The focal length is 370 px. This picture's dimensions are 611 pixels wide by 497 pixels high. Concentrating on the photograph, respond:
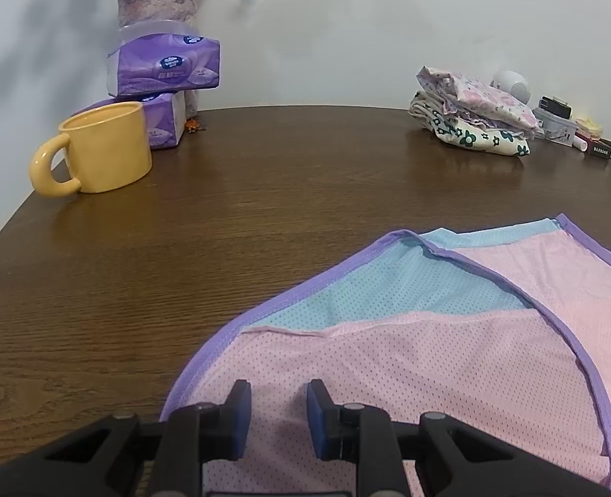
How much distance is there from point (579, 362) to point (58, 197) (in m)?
0.467

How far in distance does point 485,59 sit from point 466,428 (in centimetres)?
81.5

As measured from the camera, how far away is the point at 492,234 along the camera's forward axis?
0.293 metres

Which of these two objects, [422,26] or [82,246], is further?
[422,26]

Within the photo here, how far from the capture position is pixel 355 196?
1.113 ft

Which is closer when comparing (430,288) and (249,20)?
(430,288)

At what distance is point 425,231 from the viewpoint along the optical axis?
11.64 inches

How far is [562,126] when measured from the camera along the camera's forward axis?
0.675 meters

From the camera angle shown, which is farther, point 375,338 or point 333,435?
point 375,338

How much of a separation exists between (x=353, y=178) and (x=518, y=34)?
0.649m

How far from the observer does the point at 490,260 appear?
0.262 m

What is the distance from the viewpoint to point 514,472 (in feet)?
0.187

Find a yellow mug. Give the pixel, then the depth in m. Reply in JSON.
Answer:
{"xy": [100, 149], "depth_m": 0.321}

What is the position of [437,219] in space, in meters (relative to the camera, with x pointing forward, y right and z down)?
(0.315, 0.116, -0.028)

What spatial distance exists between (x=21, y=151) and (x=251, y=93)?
0.487m

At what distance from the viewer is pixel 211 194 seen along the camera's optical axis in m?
0.334

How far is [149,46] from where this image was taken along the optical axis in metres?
0.385

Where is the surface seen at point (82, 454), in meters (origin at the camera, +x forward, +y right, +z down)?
(0.068, -0.054, 0.048)
